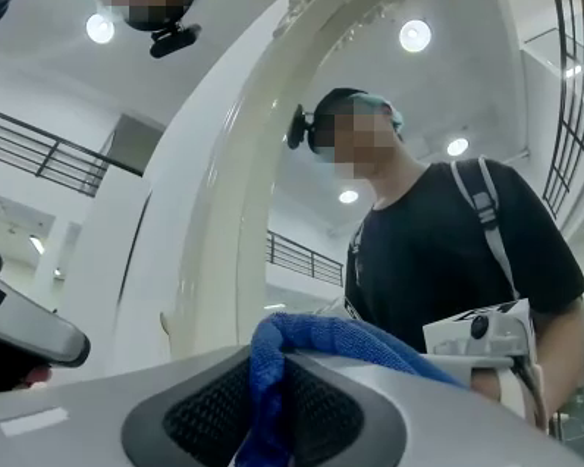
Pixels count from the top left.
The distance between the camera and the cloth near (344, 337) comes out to 0.1 meters.
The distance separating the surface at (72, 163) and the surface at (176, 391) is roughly 4.4 meters.
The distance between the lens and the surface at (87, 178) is 2.6 meters.
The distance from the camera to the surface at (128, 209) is 1.0 meters.
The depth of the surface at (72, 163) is 2.5 meters.
